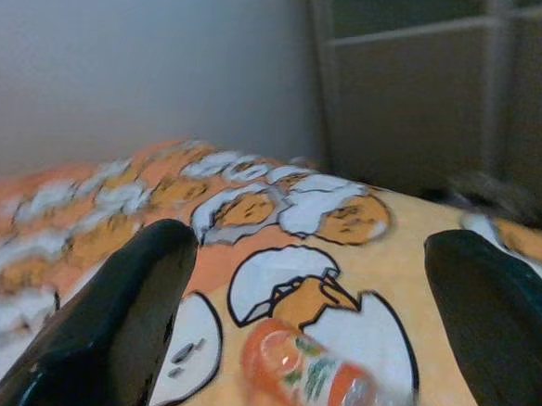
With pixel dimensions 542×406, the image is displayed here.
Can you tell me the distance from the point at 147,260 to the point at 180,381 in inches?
10.95

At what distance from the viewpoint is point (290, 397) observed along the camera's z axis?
0.884 ft

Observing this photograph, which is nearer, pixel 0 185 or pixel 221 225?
pixel 221 225

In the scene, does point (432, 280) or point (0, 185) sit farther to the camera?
point (0, 185)

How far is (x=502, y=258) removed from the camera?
7.8 cm

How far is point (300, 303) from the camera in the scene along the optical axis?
374 mm

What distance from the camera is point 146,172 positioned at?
2.774 ft

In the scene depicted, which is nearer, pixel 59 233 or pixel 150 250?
pixel 150 250

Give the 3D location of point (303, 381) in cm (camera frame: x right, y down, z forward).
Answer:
(2.4, 12.8, 27.1)

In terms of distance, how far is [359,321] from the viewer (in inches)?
13.35

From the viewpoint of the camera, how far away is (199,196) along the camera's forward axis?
670 mm

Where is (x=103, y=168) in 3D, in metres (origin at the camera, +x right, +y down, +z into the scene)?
(-0.399, -0.083, 0.913)

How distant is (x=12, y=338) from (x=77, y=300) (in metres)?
0.445

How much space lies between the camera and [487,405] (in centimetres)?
7.5

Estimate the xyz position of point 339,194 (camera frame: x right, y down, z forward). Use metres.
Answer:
(0.103, -0.013, 0.568)

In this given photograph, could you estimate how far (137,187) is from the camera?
777 mm

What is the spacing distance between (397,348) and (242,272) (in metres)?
0.195

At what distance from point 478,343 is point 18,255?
68.7cm

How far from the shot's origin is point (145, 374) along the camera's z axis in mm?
74

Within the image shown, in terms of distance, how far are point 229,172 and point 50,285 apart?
1.187 feet

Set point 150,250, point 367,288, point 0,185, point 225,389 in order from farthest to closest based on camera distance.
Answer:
1. point 0,185
2. point 367,288
3. point 225,389
4. point 150,250

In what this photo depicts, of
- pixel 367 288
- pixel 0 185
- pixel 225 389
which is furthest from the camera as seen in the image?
pixel 0 185

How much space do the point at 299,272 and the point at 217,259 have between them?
11.4 cm
